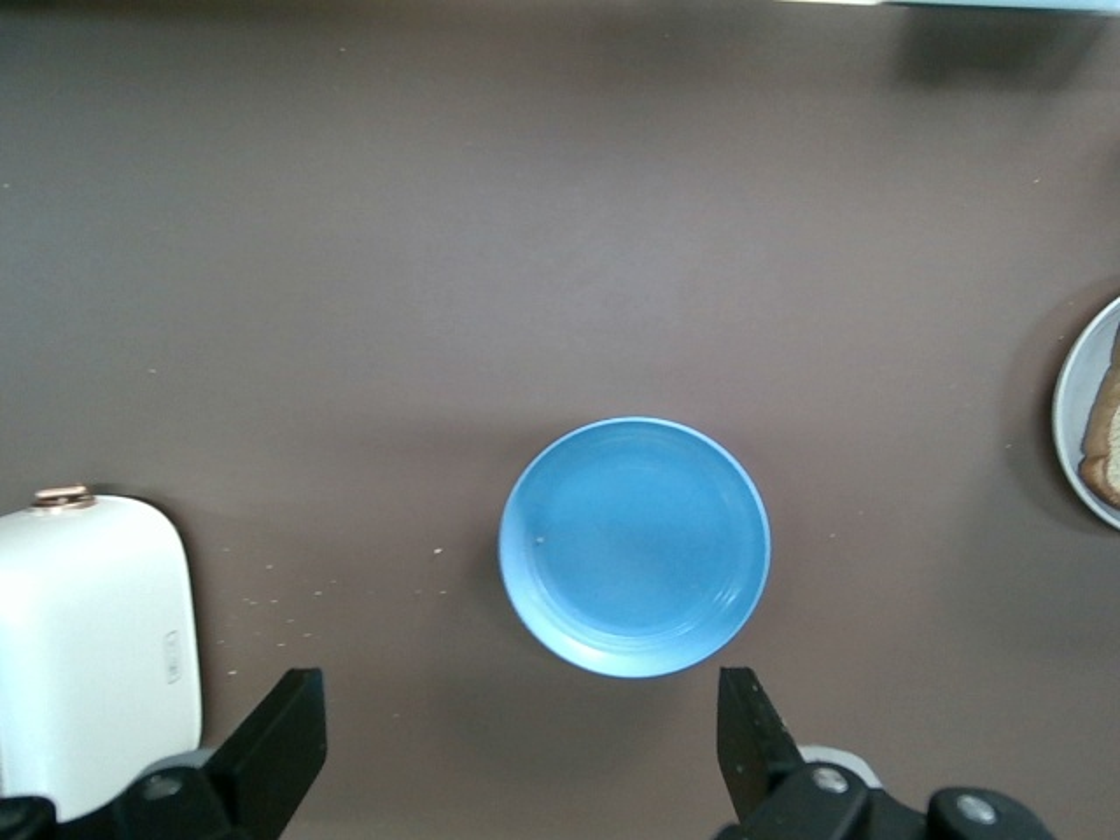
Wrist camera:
Which way must the camera pan, left or right, for the slice at (x=1094, y=450) to arrive at the middle of the frame? Answer: right
If the slice at (x=1094, y=450) were pushed directly toward the centre of the photo, which way would it move in the image, left or right? Answer: left
